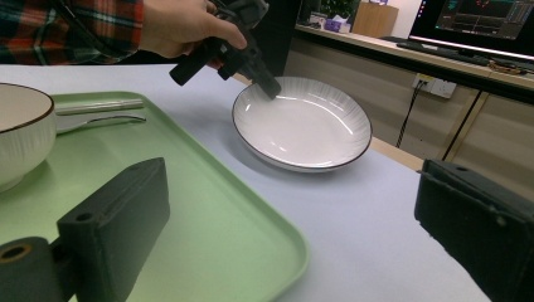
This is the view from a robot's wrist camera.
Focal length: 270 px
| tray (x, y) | <208, 208> |
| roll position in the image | Not in the image. |
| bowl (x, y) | <18, 132> |
